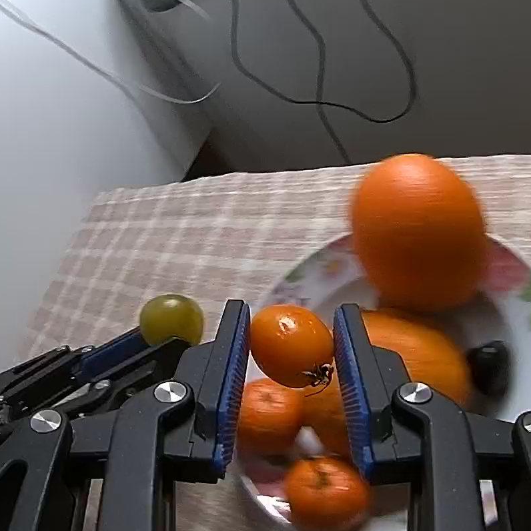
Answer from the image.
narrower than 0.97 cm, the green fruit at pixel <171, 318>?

no

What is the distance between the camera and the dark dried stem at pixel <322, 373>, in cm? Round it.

about 12 cm

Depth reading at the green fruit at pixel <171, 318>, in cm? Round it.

about 19 cm

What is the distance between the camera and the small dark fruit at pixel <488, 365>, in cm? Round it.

about 16 cm

